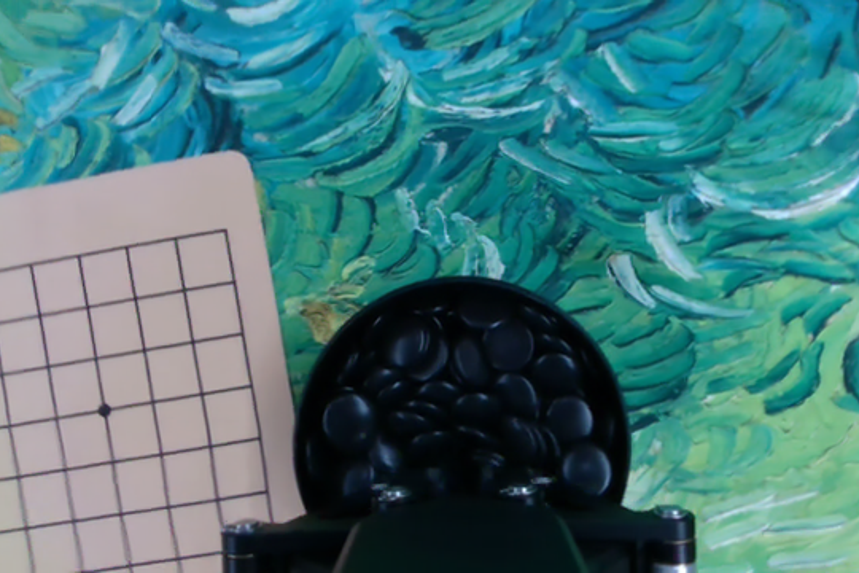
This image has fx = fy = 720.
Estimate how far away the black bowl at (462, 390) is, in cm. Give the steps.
True size ~ 12.3 cm
Opposite edges: (303, 399), (616, 387)
Size in the image = sqrt((616 - 303)**2 + (399 - 387)**2) = 313 px
Distance from the camera = focal length * true size / size in the image = 720 * 12.3 / 313 = 28.3 cm
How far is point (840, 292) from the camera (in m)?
0.314
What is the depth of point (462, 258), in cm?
32.2
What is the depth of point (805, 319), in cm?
31.5
